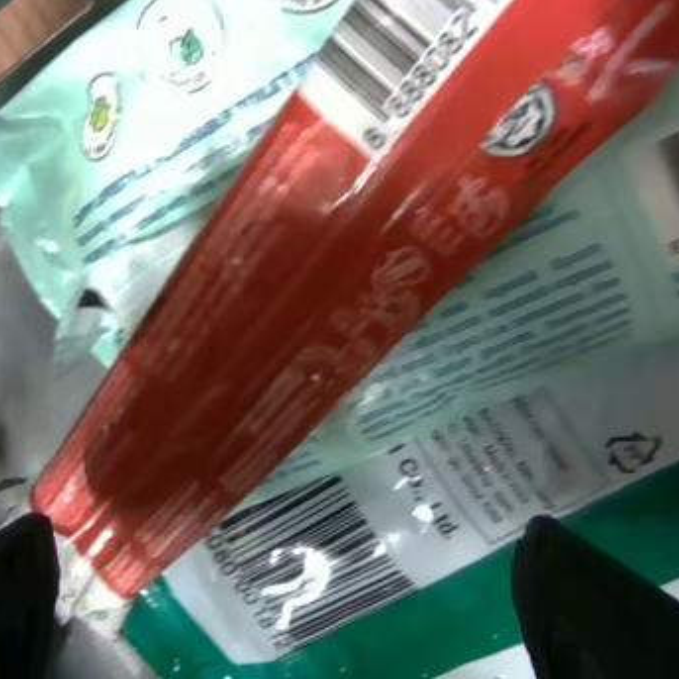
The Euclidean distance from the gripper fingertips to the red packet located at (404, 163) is 6 cm.
